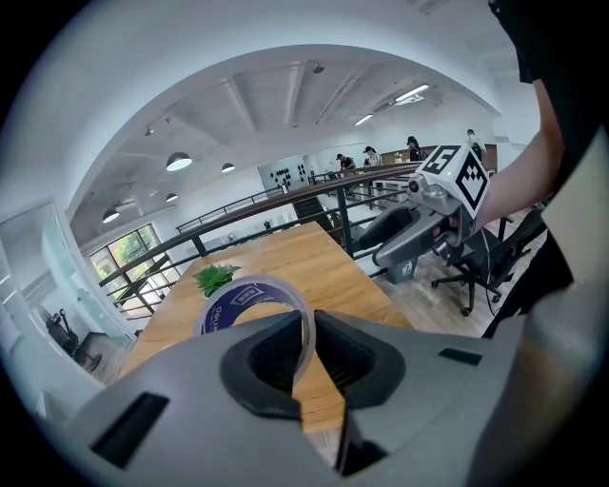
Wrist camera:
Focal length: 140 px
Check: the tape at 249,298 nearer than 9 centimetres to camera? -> no
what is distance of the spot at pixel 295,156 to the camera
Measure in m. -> 5.305 metres
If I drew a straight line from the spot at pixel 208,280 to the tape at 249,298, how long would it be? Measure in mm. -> 362 millimetres
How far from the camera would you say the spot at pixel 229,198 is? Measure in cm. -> 541.7 centimetres
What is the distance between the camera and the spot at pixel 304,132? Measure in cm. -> 496.1 centimetres
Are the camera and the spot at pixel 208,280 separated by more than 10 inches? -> yes
